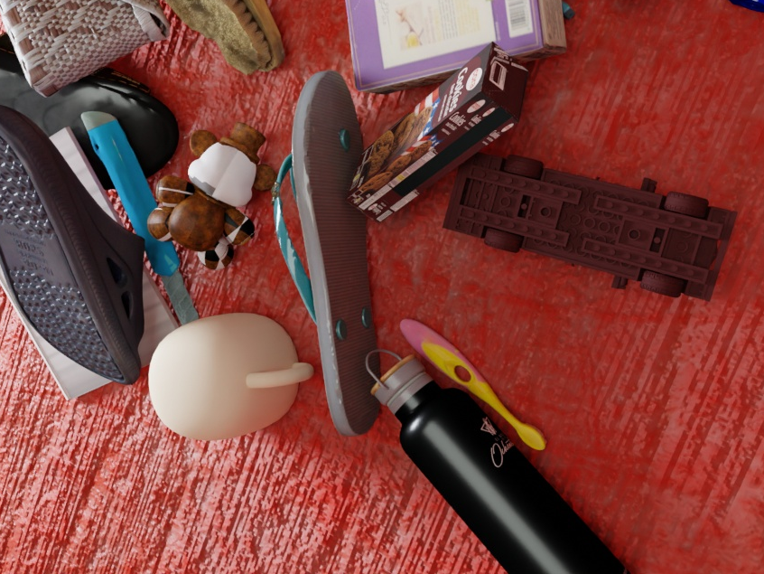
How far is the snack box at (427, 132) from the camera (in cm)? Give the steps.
Edges: (356, 207), (523, 65)
Actual size: about 14.8 cm
Apparent size = sqrt((523 - 356)^2 + (207 - 65)^2) = 219 px
Focal length: about 830 px
Depth = focal length * actual size / apparent size = 830 * 14.8 / 219 = 56.1 cm
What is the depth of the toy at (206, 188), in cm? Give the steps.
Edges: (253, 127), (184, 248)
Actual size: about 11.2 cm
Apparent size = sqrt((253 - 184)^2 + (248 - 127)^2) = 139 px
Depth = focal length * actual size / apparent size = 830 * 11.2 / 139 = 66.9 cm
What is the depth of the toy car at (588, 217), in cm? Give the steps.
Edges: (456, 178), (722, 262)
Actual size: about 18.3 cm
Apparent size = sqrt((722 - 456)^2 + (262 - 178)^2) = 279 px
Depth = focal length * actual size / apparent size = 830 * 18.3 / 279 = 54.4 cm
